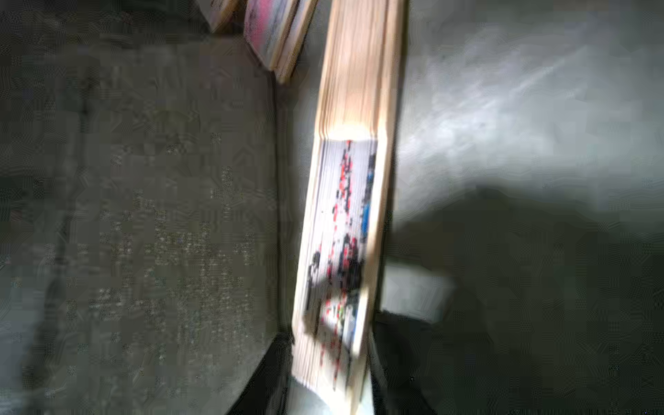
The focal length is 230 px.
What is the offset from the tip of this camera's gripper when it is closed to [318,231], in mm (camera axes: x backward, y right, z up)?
(-15, -6, 39)

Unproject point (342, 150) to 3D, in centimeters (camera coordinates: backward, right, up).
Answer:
(-10.0, 0.6, 2.2)

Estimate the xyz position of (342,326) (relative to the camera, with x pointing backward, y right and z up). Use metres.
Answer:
(-0.095, 0.005, -0.046)

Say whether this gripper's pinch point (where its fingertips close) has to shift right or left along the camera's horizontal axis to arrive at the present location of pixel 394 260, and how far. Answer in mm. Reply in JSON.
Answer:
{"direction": "right", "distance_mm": 23}

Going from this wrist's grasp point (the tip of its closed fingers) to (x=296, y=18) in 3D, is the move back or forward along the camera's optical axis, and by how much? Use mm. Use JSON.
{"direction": "forward", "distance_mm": 43}

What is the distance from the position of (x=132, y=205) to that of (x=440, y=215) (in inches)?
4.68

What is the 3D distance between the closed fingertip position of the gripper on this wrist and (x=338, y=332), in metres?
0.004

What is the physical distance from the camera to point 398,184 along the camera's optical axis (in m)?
0.084

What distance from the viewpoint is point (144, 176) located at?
10.3cm

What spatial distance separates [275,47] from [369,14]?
0.082 meters

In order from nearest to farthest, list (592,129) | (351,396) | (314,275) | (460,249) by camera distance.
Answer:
(592,129), (460,249), (351,396), (314,275)

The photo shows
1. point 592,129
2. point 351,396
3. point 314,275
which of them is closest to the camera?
point 592,129

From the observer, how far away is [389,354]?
0.249 ft

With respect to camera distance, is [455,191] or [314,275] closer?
[455,191]

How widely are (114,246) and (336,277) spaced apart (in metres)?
0.088

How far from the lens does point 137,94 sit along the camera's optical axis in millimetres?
108

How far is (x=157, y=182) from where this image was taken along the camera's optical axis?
4.16 inches

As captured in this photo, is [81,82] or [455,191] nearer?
[455,191]

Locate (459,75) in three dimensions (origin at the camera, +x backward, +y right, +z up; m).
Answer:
(-0.067, 0.037, 0.035)

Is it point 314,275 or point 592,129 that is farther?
point 314,275

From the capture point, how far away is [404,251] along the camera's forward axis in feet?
0.268

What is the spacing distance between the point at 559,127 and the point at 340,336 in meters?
0.092

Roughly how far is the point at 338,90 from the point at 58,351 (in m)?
0.133

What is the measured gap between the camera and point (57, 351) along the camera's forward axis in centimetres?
7.5

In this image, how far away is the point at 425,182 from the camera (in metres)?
0.075

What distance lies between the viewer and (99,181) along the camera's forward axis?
91mm
